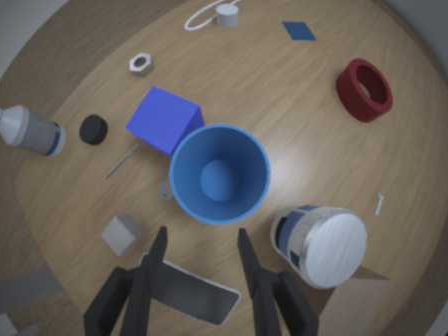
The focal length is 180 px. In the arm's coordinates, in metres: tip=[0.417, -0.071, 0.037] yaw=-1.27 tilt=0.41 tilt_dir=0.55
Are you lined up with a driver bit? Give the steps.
Driver bit: pixel (122, 161)
Where the gripper would land: (209, 221)
Offset right in the picture: about -0.132 m
Offset up in the picture: about 0.079 m
Picture right, in the arm's axes = (cos(yaw), sin(yaw)) = (cos(-1.27), sin(-1.27)) = (0.296, -0.955)
Picture up, in the arm's axes = (-sin(yaw), cos(yaw)) = (0.955, 0.296)
Move = offset right * picture right + offset up * picture up = -0.132 * (0.296, -0.955) + 0.079 * (0.955, 0.296) = (0.036, 0.149) m
Goal = tip + move = (0.417, -0.071) + (0.036, 0.149) = (0.453, 0.078) m
Length of the move = sqrt(0.036^2 + 0.149^2) = 0.153 m
Lined up (within 0.02 m)? 0.153 >= 0.02, so no
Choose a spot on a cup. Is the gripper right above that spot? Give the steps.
Cup: pixel (220, 174)
Where the gripper would land: (209, 221)
Offset right in the picture: about 0.013 m
Offset up in the picture: about 0.062 m
Picture right, in the arm's axes = (cos(yaw), sin(yaw)) = (cos(-1.27), sin(-1.27)) = (0.296, -0.955)
Picture up, in the arm's axes = (-sin(yaw), cos(yaw)) = (0.955, 0.296)
Move = offset right * picture right + offset up * picture up = 0.013 * (0.296, -0.955) + 0.062 * (0.955, 0.296) = (0.063, 0.006) m
Goal = tip + move = (0.417, -0.071) + (0.063, 0.006) = (0.480, -0.065) m
Length of the move = sqrt(0.063^2 + 0.006^2) = 0.063 m
Lined up (within 0.02 m)? 0.063 >= 0.02, so no
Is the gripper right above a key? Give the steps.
Key: pixel (166, 189)
Where the gripper would land: (209, 221)
Offset right in the picture: about -0.060 m
Offset up in the picture: about 0.041 m
Picture right, in the arm's axes = (cos(yaw), sin(yaw)) = (cos(-1.27), sin(-1.27)) = (0.296, -0.955)
Picture up, in the arm's axes = (-sin(yaw), cos(yaw)) = (0.955, 0.296)
Move = offset right * picture right + offset up * picture up = -0.060 * (0.296, -0.955) + 0.041 * (0.955, 0.296) = (0.021, 0.069) m
Goal = tip + move = (0.417, -0.071) + (0.021, 0.069) = (0.438, -0.002) m
Length of the move = sqrt(0.021^2 + 0.069^2) = 0.072 m
Lined up (within 0.02 m)? 0.072 >= 0.02, so no
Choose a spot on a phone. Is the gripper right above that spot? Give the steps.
Phone: pixel (193, 293)
Where the gripper would land: (209, 221)
Offset right in the picture: about -0.020 m
Offset up in the picture: about -0.107 m
Picture right, in the arm's axes = (cos(yaw), sin(yaw)) = (cos(-1.27), sin(-1.27)) = (0.296, -0.955)
Picture up, in the arm's axes = (-sin(yaw), cos(yaw)) = (0.955, 0.296)
Move = offset right * picture right + offset up * picture up = -0.020 * (0.296, -0.955) + (-0.107) * (0.955, 0.296) = (-0.108, -0.013) m
Goal = tip + move = (0.417, -0.071) + (-0.108, -0.013) = (0.309, -0.084) m
Length of the move = sqrt((-0.108)^2 + (-0.013)^2) = 0.109 m
Lined up (within 0.02 m)? 0.109 >= 0.02, so no
